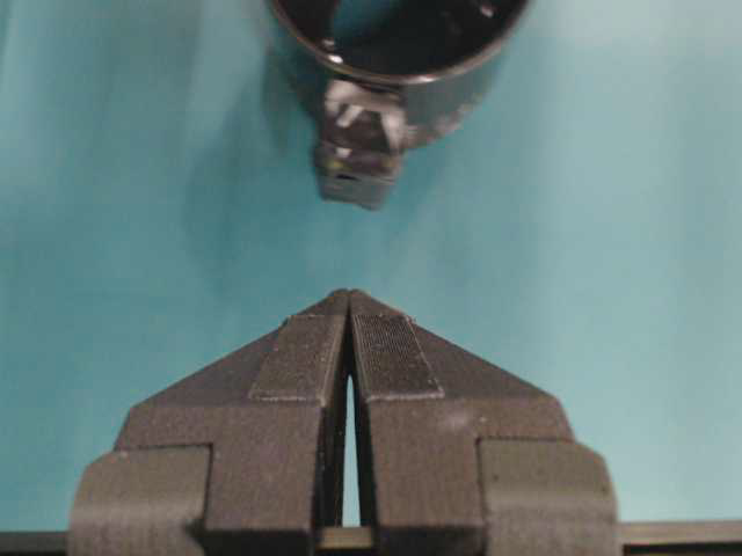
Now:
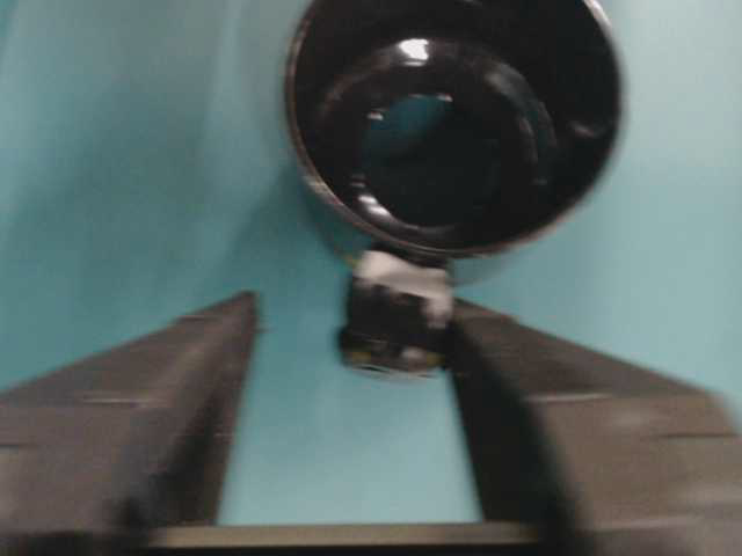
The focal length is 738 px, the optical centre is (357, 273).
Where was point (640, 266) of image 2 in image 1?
[588, 130]
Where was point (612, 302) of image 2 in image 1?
[564, 160]
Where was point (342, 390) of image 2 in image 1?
[332, 238]
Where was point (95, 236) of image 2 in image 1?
[117, 114]
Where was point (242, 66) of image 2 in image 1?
out of view
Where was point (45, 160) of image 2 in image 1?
[72, 51]
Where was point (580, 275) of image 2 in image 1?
[536, 138]
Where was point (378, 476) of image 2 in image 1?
hidden
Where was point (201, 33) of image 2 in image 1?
out of view
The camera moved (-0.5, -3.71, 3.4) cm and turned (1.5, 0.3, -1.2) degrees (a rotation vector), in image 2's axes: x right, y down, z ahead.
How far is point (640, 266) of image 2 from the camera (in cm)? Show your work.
Match in image 1: (588, 130)
Lens distortion: small
With the camera's turn undone = (588, 130) rotated by (-1.5, -0.3, 1.2) degrees = (585, 155)
Disparity in y = 155 - 266 = -111 px
Pixels from centre = 155 - 273 = -118 px
Depth = (focal length · move down - pixels from centre · move ahead) / disparity = (738 · (-3.71) - (-118) · 3.4) / (-111) = (-2737.98 - (-401.2)) / (-111) = -2336.78 / (-111) = 21.1 cm
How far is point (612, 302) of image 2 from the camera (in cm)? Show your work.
Match in image 1: (564, 160)
Lens distortion: small
With the camera's turn undone = (564, 160) rotated by (-1.5, -0.3, 1.2) degrees = (561, 184)
Disparity in y = 184 - 302 = -118 px
Pixels from centre = 184 - 273 = -89 px
Depth = (focal length · move down - pixels from centre · move ahead) / disparity = (738 · (-3.71) - (-89) · 3.4) / (-118) = (-2737.98 - (-302.6)) / (-118) = -2435.38 / (-118) = 20.6 cm
